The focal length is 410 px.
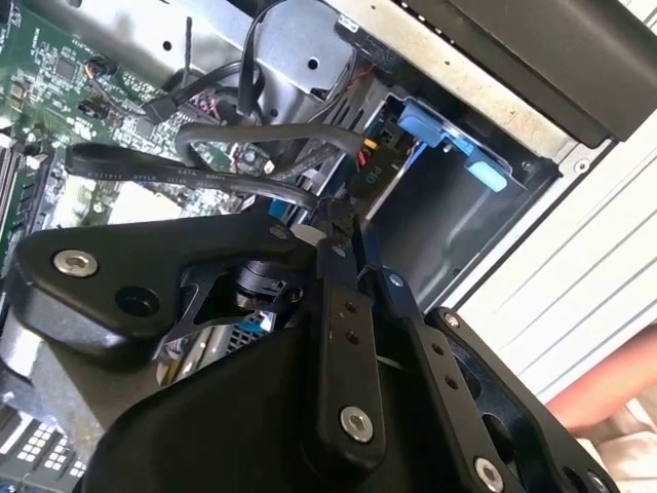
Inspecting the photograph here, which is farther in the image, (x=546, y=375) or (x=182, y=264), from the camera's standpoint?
(x=546, y=375)

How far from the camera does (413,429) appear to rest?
75mm

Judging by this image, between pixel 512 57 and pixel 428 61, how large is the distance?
0.026m

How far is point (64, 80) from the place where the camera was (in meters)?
0.271

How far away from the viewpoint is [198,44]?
0.270 m

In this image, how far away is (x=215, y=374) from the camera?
6.9 cm

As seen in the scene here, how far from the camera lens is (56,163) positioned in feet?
0.976

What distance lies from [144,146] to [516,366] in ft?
1.302

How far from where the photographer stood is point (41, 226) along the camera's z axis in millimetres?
321

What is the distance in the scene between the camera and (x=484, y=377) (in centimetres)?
10.0

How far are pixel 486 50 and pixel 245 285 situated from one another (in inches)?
4.00

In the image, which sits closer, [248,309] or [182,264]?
[182,264]

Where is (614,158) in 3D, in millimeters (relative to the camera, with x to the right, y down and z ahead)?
(221, -67, 309)

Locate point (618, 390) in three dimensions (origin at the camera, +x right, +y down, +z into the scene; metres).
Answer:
(0.385, 0.191, 0.530)

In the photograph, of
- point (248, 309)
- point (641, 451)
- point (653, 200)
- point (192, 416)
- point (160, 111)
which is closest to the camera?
point (192, 416)

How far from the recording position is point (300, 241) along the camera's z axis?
11.8 cm

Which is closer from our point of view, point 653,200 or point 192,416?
point 192,416

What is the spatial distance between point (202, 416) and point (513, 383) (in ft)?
0.243

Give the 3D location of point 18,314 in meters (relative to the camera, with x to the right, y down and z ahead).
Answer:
(-0.051, 0.011, 0.067)

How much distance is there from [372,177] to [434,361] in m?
0.085

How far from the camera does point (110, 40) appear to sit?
0.270 m

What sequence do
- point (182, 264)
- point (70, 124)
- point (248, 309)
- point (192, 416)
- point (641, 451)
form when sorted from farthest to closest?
1. point (641, 451)
2. point (70, 124)
3. point (248, 309)
4. point (182, 264)
5. point (192, 416)

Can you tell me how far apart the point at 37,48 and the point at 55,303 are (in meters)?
0.283
